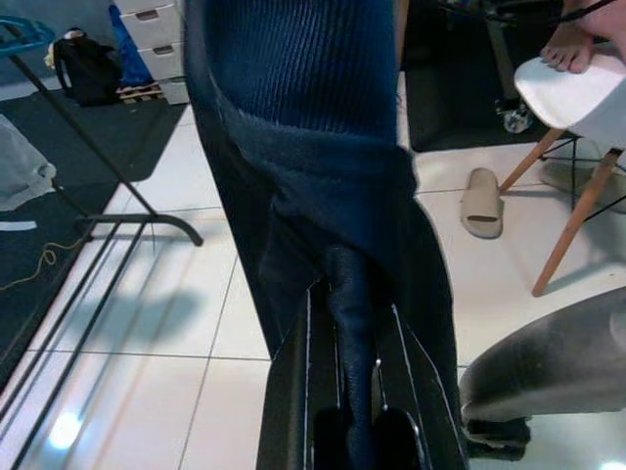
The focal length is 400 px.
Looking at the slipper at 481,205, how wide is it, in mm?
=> 105 mm
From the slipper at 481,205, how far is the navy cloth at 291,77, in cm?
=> 109.6 cm
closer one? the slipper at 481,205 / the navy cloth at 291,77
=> The navy cloth
